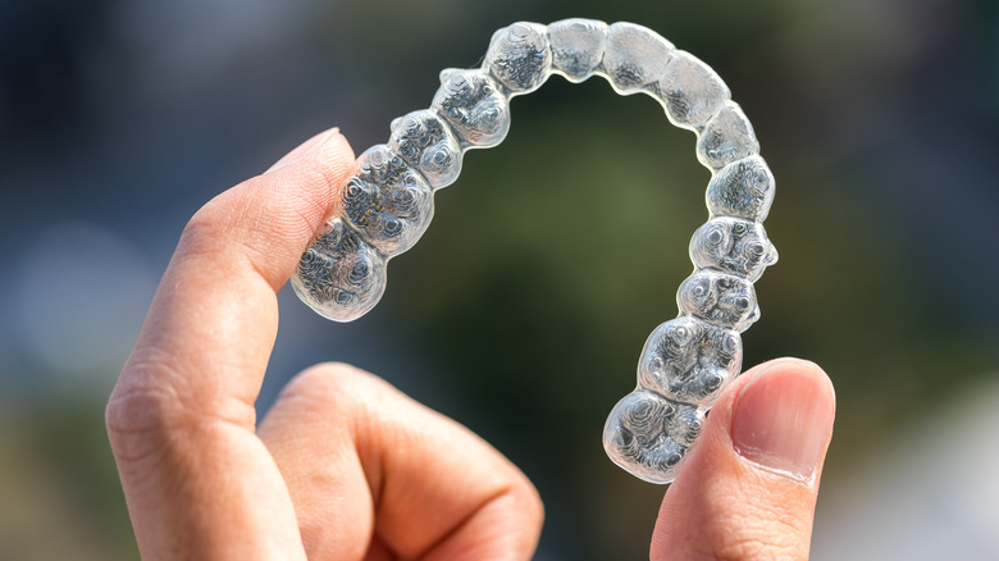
The breadth of the transparent plastic is about 5 cm.
Along the camera's viewing axis, the transparent plastic is 13 cm out.
